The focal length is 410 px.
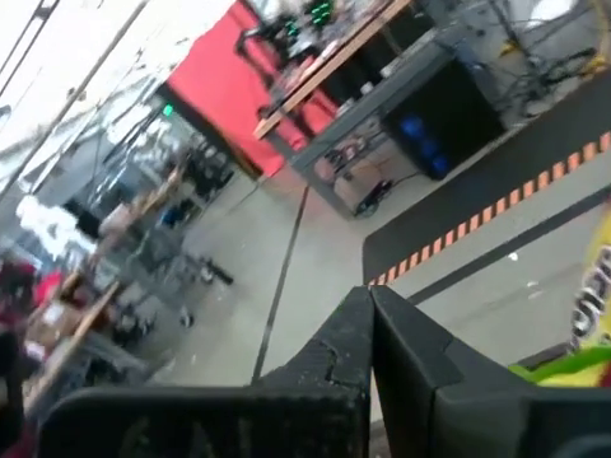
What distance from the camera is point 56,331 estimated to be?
300.6 cm

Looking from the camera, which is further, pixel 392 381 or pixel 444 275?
pixel 444 275

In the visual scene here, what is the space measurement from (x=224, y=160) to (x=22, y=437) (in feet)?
16.793

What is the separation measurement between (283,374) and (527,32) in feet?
9.717

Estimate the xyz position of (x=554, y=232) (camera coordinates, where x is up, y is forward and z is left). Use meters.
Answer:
(-0.012, 1.414, -0.887)

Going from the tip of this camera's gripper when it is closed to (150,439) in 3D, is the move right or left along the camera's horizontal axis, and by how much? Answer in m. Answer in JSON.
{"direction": "left", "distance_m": 0.030}

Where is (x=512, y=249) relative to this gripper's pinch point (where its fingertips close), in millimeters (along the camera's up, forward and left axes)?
(-60, 1393, -761)

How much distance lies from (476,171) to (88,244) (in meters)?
2.726

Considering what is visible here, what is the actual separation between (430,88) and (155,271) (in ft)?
10.175

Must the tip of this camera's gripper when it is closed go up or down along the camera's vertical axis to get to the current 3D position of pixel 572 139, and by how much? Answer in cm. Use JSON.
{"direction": "up", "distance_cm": 39.9}

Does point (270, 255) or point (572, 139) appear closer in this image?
point (572, 139)

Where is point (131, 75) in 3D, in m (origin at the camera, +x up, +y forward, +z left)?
(1.731, 4.746, 1.955)

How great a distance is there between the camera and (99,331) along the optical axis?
3.635 m

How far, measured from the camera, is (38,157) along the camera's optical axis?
4462 mm

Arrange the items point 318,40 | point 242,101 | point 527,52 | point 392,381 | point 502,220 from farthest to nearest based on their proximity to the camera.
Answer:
point 242,101 → point 318,40 → point 527,52 → point 502,220 → point 392,381

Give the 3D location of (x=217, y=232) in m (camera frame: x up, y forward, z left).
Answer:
(-0.041, 5.045, 1.060)

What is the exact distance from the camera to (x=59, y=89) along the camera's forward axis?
14.345ft

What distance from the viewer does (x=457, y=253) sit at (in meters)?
1.713

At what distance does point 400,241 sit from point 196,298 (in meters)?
2.325

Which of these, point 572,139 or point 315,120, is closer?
point 572,139

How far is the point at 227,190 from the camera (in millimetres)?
5580

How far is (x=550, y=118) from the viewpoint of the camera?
188.0 centimetres

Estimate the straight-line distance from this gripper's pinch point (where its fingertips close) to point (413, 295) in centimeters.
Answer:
170.7

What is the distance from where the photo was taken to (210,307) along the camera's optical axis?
11.120 ft

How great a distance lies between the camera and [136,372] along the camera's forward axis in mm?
3334

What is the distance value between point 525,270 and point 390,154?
155.6 cm

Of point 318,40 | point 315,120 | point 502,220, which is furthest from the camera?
point 315,120
